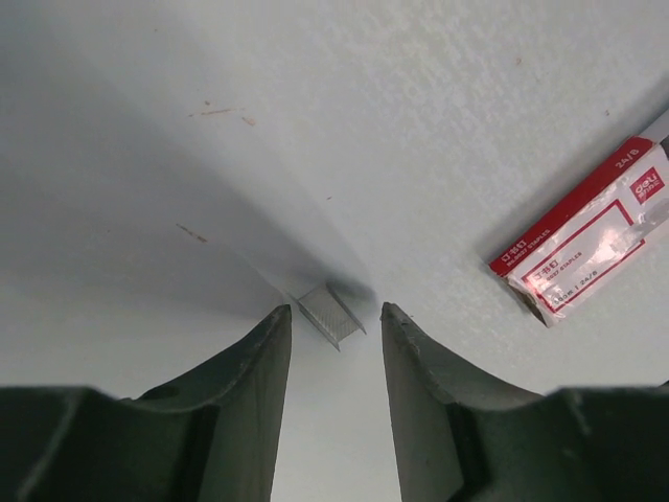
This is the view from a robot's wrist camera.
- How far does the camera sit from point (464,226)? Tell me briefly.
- The depth of point (464,226) is 14.7 cm.
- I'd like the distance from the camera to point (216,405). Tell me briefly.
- Point (216,405) sits 6.6 cm from the camera.
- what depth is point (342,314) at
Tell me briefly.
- The scene depth at point (342,314) is 15.4 cm.
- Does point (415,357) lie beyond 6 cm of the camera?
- yes
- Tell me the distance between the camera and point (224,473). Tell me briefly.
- Point (224,473) has a depth from the camera of 6.8 cm.
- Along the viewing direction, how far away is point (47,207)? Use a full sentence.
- Relative to the camera, point (47,207) sits at a depth of 11.6 cm.
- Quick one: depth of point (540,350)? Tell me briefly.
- Along the camera's viewing axis, point (540,350) is 18.8 cm out.
